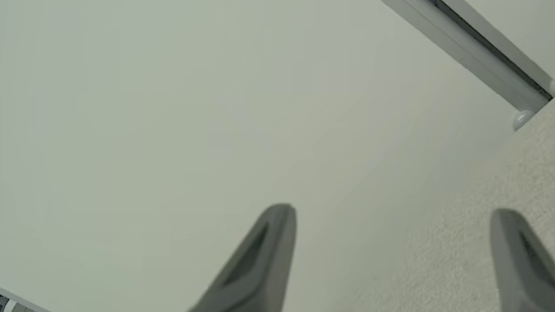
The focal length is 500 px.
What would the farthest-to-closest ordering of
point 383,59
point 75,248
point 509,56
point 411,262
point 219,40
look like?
point 75,248 → point 219,40 → point 383,59 → point 509,56 → point 411,262

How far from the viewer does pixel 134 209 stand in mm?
954

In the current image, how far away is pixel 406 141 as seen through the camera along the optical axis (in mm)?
723

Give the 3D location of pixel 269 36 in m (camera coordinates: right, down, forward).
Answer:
(-0.007, -0.161, 0.704)

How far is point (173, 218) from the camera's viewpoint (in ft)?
3.081

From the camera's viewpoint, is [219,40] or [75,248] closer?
[219,40]

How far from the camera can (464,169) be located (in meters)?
0.715

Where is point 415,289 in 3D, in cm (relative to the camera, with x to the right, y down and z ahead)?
(10.4, 10.1, 36.1)

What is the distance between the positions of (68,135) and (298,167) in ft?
1.248

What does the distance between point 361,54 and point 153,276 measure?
632 mm

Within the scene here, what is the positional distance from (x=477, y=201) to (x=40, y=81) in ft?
2.381

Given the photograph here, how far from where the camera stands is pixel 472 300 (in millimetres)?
281

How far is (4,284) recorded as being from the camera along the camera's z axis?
1.183 metres

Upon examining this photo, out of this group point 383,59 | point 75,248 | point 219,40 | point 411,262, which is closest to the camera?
point 411,262

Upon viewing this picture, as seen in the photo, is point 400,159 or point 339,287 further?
point 339,287

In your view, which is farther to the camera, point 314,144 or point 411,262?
point 314,144

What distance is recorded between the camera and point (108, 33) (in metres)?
0.779

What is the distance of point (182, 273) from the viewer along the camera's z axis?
3.338ft

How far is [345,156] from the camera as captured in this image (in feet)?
2.517

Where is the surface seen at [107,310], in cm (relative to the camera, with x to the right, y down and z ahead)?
(-35.5, 33.2, 114.6)

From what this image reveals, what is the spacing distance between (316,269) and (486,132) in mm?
414

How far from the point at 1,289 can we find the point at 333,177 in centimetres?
82.1

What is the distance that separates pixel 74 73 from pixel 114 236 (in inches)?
12.69
